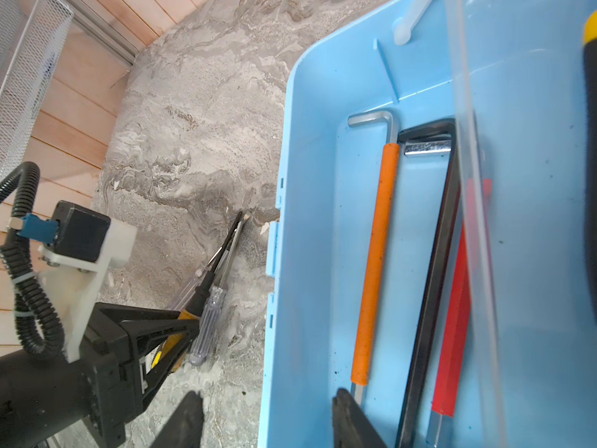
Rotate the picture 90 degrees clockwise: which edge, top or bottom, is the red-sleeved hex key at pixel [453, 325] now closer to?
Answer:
bottom
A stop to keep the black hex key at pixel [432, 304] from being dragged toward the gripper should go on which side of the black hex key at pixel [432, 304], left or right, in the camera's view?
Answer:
left
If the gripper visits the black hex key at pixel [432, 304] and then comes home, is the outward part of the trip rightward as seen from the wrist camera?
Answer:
yes
